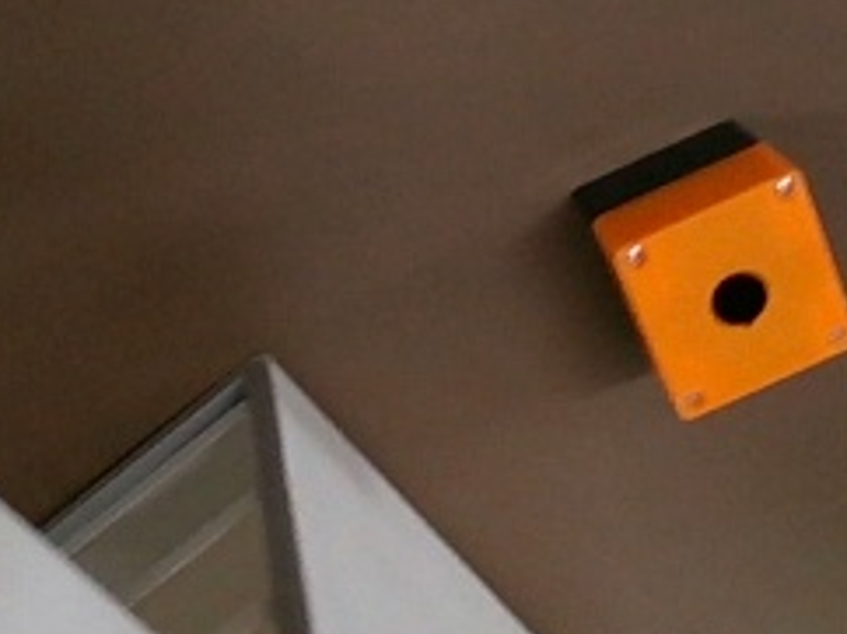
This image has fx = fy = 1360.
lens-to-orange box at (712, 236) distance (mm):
484
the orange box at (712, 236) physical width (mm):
74
